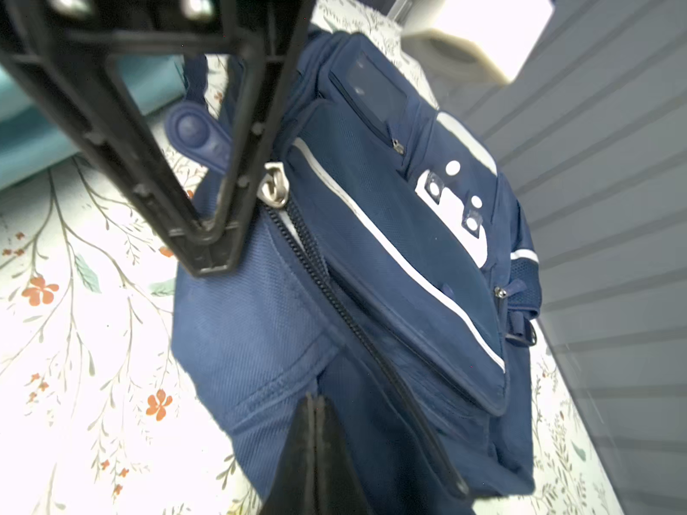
Q: ok so the spot at pixel (170, 278) and the spot at pixel (89, 349), which one is further away from the camera in this shot
A: spot at pixel (170, 278)
Q: i need the depth for the spot at pixel (255, 378)
Answer in m.
A: 0.110
Q: Does the spot at pixel (81, 496) or the spot at pixel (482, 213) sit farther from the camera?
A: spot at pixel (482, 213)
Q: The spot at pixel (89, 349) to the spot at pixel (255, 378), how far, in m?
A: 0.115
Q: Please estimate how far the spot at pixel (304, 445) lies from the spot at pixel (81, 496). Answer in m.
A: 0.147
Q: The spot at pixel (482, 213) to the spot at pixel (256, 146), how far, in m?
A: 0.317
Q: What distance is the spot at pixel (304, 445) from the camera at, in m?
A: 0.072
Q: Quick sanity check: the spot at pixel (256, 146) more than 0.032 m out from the camera?
A: yes
